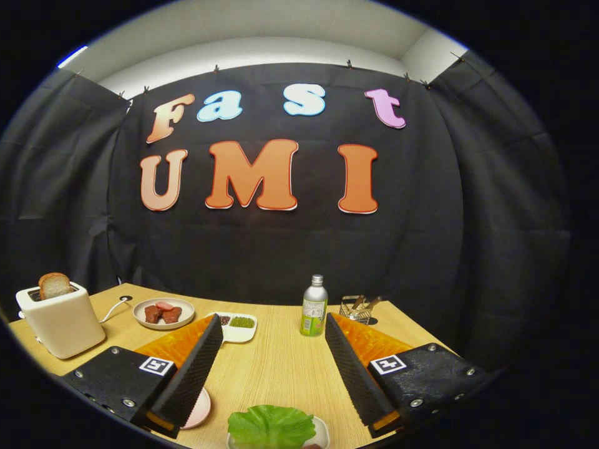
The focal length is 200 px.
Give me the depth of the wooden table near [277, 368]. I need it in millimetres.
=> 299
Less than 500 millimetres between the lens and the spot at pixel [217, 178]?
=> no
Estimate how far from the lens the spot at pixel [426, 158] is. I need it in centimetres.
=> 71.8
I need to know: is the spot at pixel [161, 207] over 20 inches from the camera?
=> yes
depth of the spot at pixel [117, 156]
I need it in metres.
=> 0.800
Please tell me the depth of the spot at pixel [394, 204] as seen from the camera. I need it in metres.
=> 0.732
